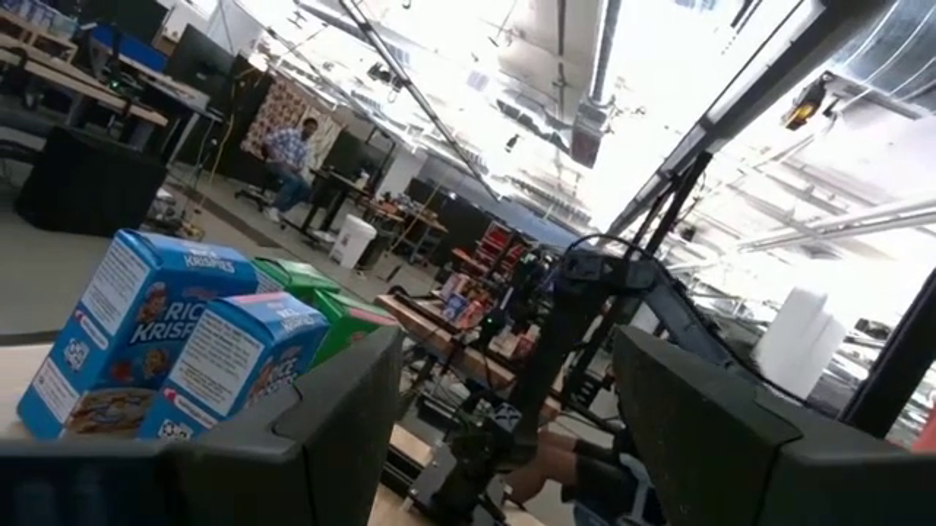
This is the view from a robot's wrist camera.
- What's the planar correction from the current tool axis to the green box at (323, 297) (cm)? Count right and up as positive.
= [-12.0, -8.6]
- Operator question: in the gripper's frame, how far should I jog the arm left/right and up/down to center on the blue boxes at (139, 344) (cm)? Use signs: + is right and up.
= [-19.1, -7.1]
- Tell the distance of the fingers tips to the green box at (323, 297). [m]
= 0.269
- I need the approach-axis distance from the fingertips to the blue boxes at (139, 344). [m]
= 0.128
